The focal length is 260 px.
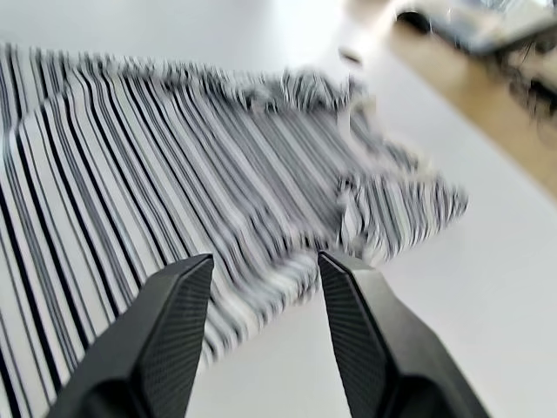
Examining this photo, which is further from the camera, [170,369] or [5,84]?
[5,84]

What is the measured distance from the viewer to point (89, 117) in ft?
0.695

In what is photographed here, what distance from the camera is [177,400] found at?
69mm

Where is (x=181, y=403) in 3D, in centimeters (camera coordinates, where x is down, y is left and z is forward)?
(4.7, 2.5, 7.1)

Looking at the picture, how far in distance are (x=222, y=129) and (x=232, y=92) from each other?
0.054 meters

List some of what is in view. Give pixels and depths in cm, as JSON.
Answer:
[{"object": "striped fabric", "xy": [173, 165], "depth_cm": 21.0}]

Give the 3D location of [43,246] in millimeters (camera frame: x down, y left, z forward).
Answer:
(10, 140, 159)

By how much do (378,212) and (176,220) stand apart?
0.159 m

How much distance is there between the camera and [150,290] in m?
0.072

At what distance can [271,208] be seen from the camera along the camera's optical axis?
8.13 inches

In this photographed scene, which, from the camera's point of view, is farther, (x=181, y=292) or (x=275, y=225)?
(x=275, y=225)

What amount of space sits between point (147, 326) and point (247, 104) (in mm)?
260

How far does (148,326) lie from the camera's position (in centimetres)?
6.0

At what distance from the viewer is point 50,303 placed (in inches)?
5.81

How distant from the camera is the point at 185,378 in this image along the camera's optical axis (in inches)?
2.94

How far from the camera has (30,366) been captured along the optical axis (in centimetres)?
13.3

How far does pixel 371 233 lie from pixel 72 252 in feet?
0.669

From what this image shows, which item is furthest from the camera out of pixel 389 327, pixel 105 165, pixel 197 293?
pixel 105 165
